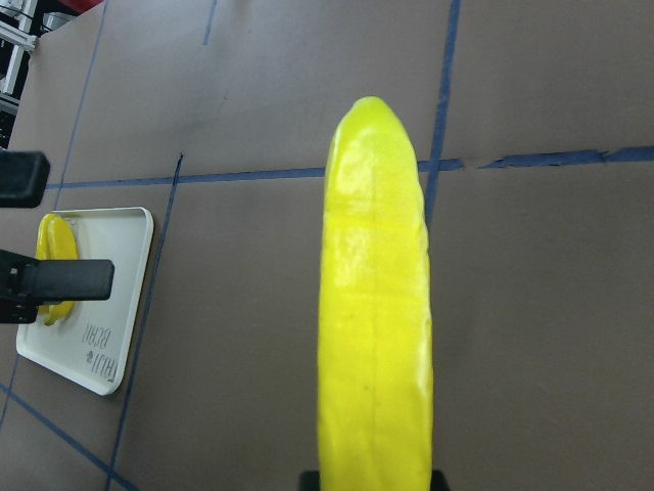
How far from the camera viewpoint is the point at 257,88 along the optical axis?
590 millimetres

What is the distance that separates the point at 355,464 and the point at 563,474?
0.837ft

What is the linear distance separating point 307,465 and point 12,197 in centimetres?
32.0

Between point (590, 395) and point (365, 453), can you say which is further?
point (590, 395)

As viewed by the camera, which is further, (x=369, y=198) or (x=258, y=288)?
(x=258, y=288)

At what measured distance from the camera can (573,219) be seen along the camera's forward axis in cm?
33.0

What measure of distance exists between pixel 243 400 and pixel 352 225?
1.342 ft

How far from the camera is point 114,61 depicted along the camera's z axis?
0.88m

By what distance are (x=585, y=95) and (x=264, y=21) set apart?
1.376 ft

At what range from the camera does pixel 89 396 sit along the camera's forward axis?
0.69 meters

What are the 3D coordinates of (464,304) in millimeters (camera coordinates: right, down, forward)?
(106, 47, 367)

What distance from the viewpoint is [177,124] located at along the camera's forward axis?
0.69 m

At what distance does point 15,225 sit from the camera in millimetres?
1030

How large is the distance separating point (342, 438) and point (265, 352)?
383 millimetres

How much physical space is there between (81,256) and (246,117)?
415mm

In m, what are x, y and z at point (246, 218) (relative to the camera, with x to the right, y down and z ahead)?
(-0.095, -0.030, 0.551)

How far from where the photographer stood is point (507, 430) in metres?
0.33

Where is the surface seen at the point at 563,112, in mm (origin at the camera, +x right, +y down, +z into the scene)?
(174, -98, 350)

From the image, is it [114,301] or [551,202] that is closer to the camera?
[551,202]

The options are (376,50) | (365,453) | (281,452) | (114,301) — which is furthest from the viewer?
(114,301)

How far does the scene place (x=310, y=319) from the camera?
0.46 meters

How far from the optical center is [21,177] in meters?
0.32

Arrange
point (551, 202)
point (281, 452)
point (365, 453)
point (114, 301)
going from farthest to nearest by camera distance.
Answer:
point (114, 301) > point (281, 452) > point (551, 202) > point (365, 453)
